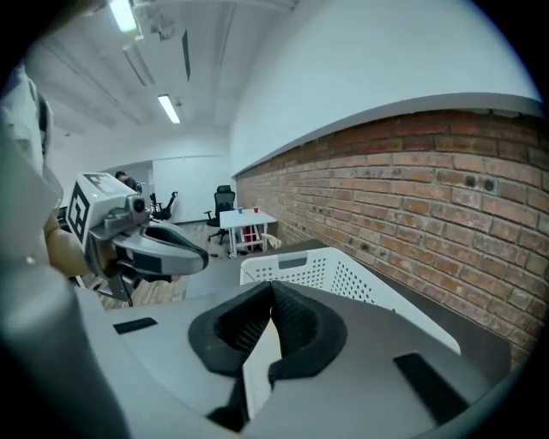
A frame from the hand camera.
[request] Distance of pixel (248, 195) from the lens? No need to be exact. Tell me briefly.
[reply] 2.6 m or so.
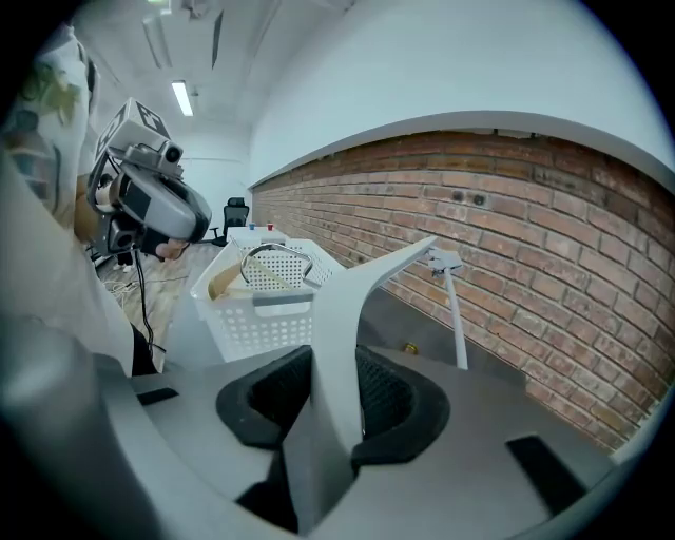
[request] Distance of pixel (218, 212) from the lens? No need to be exact. Tell me briefly.
[reply] 3.2 m or so.
